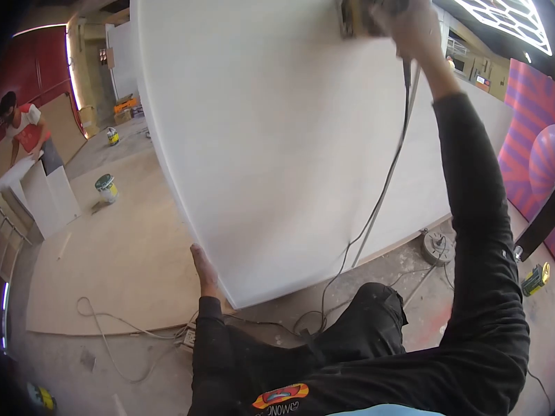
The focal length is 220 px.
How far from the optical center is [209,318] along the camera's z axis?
0.449 metres

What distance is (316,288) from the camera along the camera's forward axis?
93.8 centimetres

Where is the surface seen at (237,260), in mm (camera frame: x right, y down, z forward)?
(-121, 155, 613)

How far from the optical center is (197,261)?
51.5 cm

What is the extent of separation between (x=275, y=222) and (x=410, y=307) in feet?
2.553

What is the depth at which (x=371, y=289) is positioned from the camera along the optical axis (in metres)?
0.639

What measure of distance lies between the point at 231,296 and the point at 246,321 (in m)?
0.183

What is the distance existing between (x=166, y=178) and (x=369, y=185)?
1.734ft

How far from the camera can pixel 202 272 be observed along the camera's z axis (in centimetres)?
49.2

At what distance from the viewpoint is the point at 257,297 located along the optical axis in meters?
0.801

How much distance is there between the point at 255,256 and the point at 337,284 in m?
0.493

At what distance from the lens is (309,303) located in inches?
34.25

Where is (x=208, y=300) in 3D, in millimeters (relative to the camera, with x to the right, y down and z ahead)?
(-174, 229, 479)

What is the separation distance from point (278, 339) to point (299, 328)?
98 millimetres

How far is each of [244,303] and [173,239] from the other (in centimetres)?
53.5

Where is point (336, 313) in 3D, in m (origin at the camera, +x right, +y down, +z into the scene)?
(0.246, 0.458, 0.823)

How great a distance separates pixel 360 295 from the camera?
0.634m

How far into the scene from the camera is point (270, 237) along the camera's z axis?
0.616m
